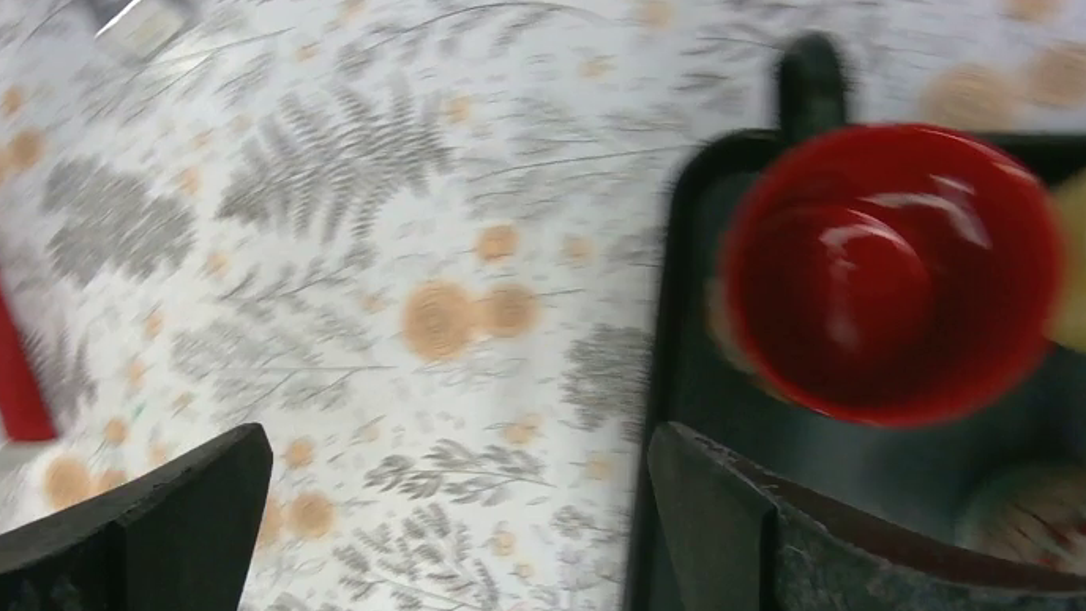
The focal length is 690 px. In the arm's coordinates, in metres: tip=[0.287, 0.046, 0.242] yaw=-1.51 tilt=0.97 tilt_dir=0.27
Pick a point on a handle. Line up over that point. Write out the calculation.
Handle: pixel (812, 79)
Going straight down, the gripper lands at: (586, 411)
Offset right in the image ≈ 0.097 m
Offset up in the image ≈ 0.124 m
Image right, in the arm's axes = (cos(yaw), sin(yaw)) = (cos(-1.51), sin(-1.51)) = (0.061, -0.998)
Image up, in the arm's axes = (-sin(yaw), cos(yaw)) = (0.998, 0.061)
Move = offset right × image right + offset up × image up = 0.097 × (0.061, -0.998) + 0.124 × (0.998, 0.061) = (0.130, -0.089) m
New position = tip + move = (0.287, 0.046) + (0.130, -0.089) = (0.417, -0.043) m
Distance to move = √(0.130² + (-0.089)²) = 0.158 m
Lined up before the move (within 0.02 m)? 0.158 ≥ 0.02, so no
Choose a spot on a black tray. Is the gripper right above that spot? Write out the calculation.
Black tray: pixel (905, 474)
Going straight down, the gripper lands at: (586, 411)
Offset right in the image ≈ 0.152 m
Offset up in the image ≈ -0.030 m
Image right, in the arm's axes = (cos(yaw), sin(yaw)) = (cos(-1.51), sin(-1.51)) = (0.061, -0.998)
Image up, in the arm's axes = (-sin(yaw), cos(yaw)) = (0.998, 0.061)
Move = offset right × image right + offset up × image up = 0.152 × (0.061, -0.998) + (-0.030) × (0.998, 0.061) = (-0.021, -0.154) m
New position = tip + move = (0.287, 0.046) + (-0.021, -0.154) = (0.266, -0.108) m
Distance to move = √((-0.021)² + (-0.154)²) = 0.155 m
Lined up (within 0.02 m)? 0.155 ≥ 0.02, so no
